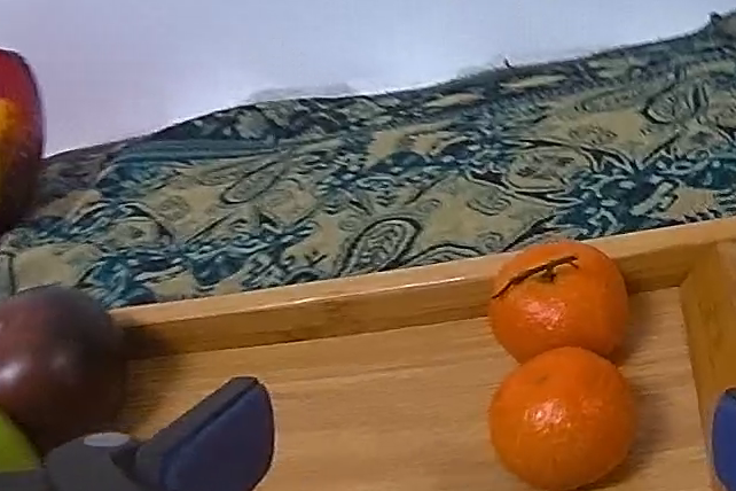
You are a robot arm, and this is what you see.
In a per-half count of items, which half's total, right or left, does the tangerine located at (560, 415) not add to?
=> left
Which side edge of the image does the dark fruit located at (44, 353) manage to be nearer to than the tangerine located at (560, 415), left or right?
=> left
